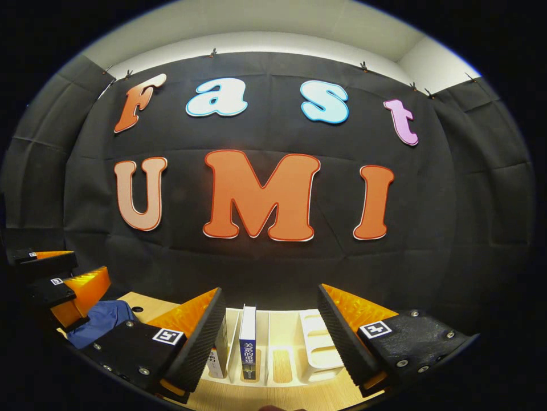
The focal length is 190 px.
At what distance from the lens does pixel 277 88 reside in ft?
1.989

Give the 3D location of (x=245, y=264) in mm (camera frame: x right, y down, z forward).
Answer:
(-99, 243, 629)

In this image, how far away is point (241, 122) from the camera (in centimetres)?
60.1

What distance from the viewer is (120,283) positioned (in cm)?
59.8

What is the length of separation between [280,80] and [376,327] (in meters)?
0.869

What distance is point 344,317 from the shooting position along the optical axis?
3.43 inches

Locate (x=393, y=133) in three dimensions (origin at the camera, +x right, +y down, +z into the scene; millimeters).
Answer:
(562, -380, 652)

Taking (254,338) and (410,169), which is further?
(410,169)

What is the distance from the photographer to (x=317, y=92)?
0.617 meters

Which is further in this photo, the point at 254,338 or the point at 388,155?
the point at 388,155

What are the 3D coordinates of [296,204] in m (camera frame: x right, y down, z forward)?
(0.077, -0.006, 0.620)

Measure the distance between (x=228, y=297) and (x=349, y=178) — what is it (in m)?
0.710

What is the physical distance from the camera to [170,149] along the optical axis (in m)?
0.577

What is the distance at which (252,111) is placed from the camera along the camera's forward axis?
0.602m

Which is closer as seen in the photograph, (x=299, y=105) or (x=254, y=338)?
(x=254, y=338)

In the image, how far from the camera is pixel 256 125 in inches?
23.82

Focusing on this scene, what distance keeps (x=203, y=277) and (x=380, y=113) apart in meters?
1.120

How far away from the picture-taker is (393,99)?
642 millimetres

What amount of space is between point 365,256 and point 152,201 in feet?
2.893

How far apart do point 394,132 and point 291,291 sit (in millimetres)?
918

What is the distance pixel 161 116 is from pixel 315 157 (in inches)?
25.60
